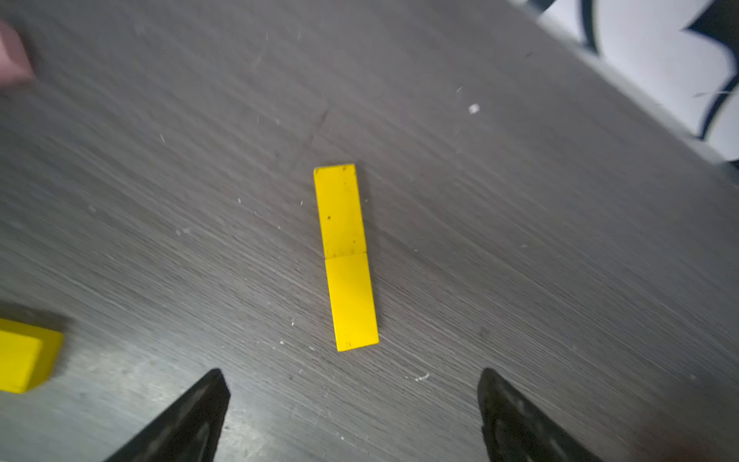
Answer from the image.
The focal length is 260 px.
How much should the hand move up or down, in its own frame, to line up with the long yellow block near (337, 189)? up: 32 millimeters
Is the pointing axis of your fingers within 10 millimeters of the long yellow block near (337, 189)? nope
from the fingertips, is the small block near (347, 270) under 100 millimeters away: yep
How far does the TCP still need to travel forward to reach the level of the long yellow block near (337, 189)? roughly 112 millimeters
